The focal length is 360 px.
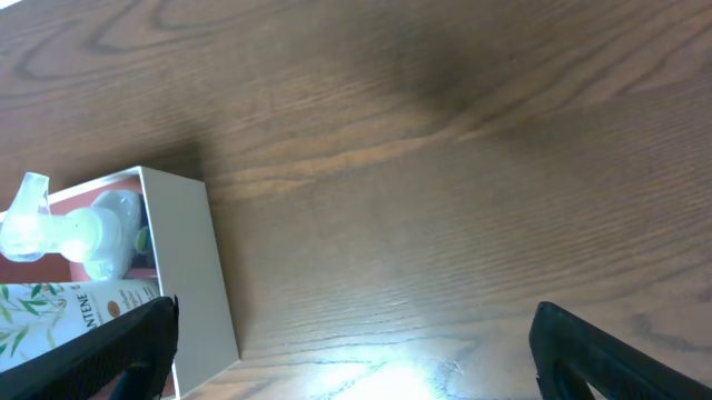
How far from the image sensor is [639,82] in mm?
309

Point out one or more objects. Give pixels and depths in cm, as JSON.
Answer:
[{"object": "bottle", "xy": [67, 227], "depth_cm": 24.6}]

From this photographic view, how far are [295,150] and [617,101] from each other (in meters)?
0.297

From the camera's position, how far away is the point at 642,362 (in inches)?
2.52

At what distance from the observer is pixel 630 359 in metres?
0.065

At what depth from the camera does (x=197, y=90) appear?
1.318 feet

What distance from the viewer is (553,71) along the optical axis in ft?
1.068

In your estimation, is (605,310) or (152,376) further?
(605,310)

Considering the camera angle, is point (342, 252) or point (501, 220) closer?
point (501, 220)

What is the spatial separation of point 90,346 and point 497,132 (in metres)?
0.332

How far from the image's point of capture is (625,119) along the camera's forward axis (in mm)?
309

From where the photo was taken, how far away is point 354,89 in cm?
36.3

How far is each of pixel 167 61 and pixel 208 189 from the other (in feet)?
0.535

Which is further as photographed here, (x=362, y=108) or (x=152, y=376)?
(x=362, y=108)

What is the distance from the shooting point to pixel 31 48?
0.460m

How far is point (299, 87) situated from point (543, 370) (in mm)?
343

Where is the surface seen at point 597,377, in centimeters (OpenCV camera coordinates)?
(4.9, 3.6, 7.1)

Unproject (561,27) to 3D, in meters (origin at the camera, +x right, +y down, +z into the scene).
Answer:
(0.192, -0.158, 0.328)
